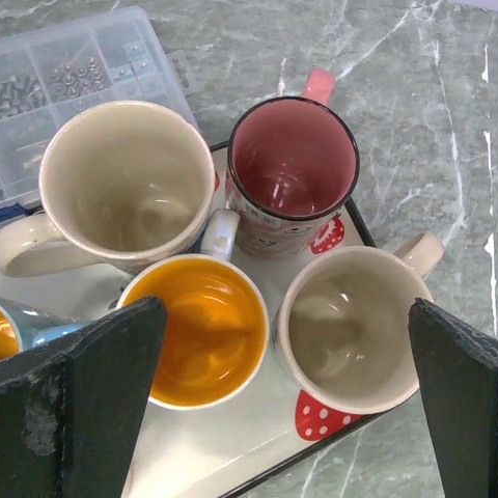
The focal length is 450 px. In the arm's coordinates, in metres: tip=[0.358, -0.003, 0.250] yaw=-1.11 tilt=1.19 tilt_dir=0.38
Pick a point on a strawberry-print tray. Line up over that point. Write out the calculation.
Strawberry-print tray: at (211, 450)
Where the gripper would land: (250, 342)
Error right in the picture ≈ -0.019 m
Error up in the picture ≈ -0.073 m
Picture right, in the arm's axes = (cos(yaw), sin(yaw)) = (cos(-1.11), sin(-1.11)) = (0.445, -0.896)
Picture up, in the arm's axes = (-sin(yaw), cos(yaw)) = (0.896, 0.445)
Move = error right × picture right + error up × picture up = -0.019 × (0.445, -0.896) + (-0.073) × (0.896, 0.445) = (-0.074, -0.015) m
New position = tip + move = (0.358, -0.003) + (-0.074, -0.015) = (0.284, -0.018) m
Distance to move = √((-0.074)² + (-0.015)²) = 0.076 m
Lined up before the move (within 0.02 m)? 0.076 ≥ 0.02, so no
